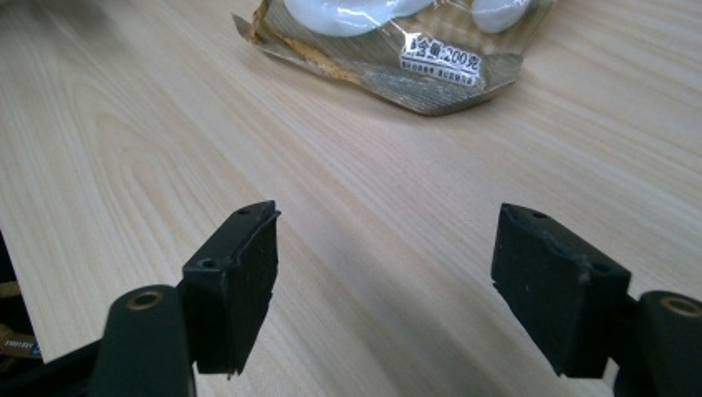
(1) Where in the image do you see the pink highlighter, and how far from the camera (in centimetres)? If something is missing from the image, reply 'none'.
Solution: none
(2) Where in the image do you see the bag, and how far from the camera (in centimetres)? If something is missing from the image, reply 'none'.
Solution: <398, 50>, 15 cm
